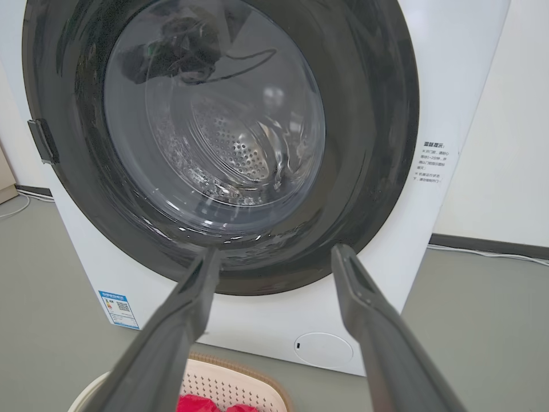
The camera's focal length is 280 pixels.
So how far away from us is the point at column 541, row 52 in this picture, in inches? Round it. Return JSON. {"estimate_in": 26}
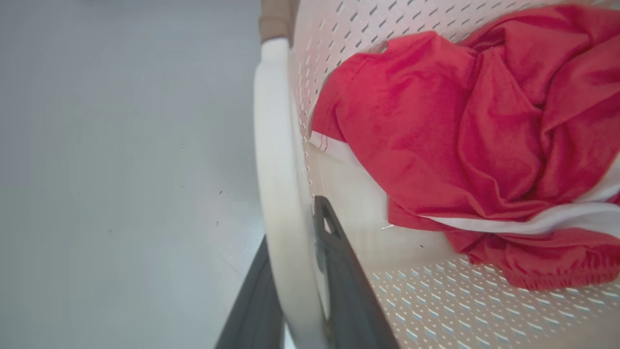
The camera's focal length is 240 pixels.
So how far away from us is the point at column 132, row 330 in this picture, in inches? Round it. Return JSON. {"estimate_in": 9}
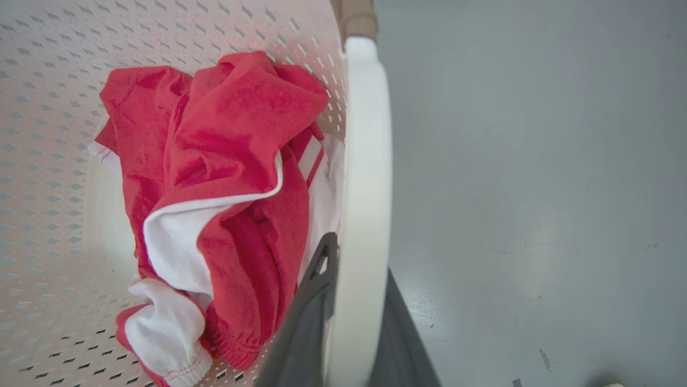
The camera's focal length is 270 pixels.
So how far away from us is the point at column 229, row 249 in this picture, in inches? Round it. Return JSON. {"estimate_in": 5}
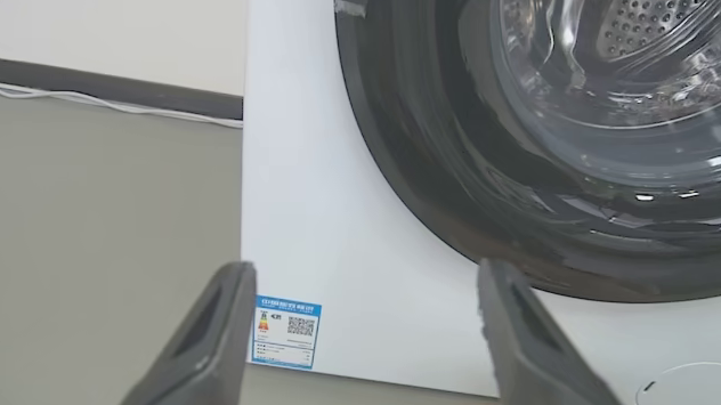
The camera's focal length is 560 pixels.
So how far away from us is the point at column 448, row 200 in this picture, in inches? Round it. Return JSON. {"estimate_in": 18}
